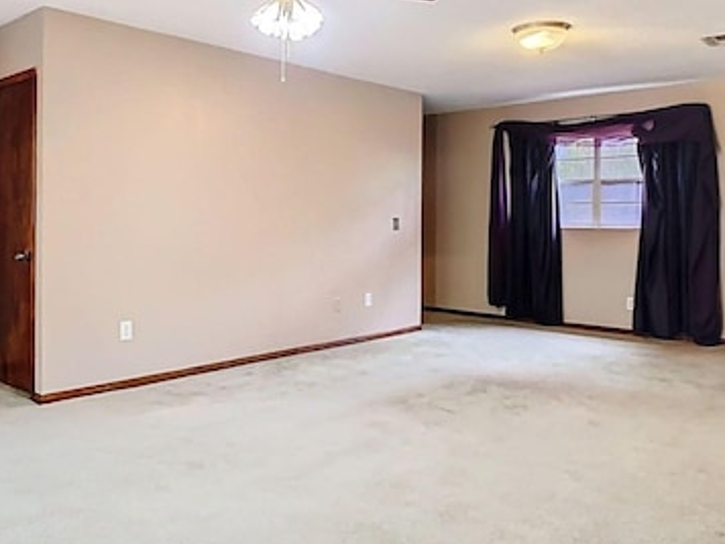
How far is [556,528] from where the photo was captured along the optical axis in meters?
2.55

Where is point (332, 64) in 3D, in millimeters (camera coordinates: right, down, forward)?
(-235, -1662, 5622)

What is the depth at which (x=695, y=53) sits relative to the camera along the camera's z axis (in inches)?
201

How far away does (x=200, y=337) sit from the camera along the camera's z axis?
16.6 ft

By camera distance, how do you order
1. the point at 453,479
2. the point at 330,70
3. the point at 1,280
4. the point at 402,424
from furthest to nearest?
the point at 330,70, the point at 1,280, the point at 402,424, the point at 453,479

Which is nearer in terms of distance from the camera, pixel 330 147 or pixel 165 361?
pixel 165 361

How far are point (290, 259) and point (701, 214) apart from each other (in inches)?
141

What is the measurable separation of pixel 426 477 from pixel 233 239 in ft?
9.03

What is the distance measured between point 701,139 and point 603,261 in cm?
146

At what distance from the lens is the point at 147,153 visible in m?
4.68

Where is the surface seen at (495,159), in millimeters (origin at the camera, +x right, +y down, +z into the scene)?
(1417, -1197, 7518)

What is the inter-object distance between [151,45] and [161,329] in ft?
6.16

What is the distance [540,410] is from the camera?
4066 millimetres

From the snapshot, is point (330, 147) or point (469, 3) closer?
point (469, 3)

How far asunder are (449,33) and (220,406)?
2.73 metres

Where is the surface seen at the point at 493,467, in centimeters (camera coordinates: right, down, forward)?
(57, 84, 316)

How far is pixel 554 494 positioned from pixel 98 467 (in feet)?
6.28

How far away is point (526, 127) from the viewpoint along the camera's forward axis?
7.24 meters

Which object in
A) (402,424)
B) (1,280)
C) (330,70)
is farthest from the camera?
(330,70)

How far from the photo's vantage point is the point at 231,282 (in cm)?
526

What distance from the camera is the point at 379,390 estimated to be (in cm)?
457

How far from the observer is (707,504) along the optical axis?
276 centimetres

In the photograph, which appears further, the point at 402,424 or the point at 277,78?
the point at 277,78
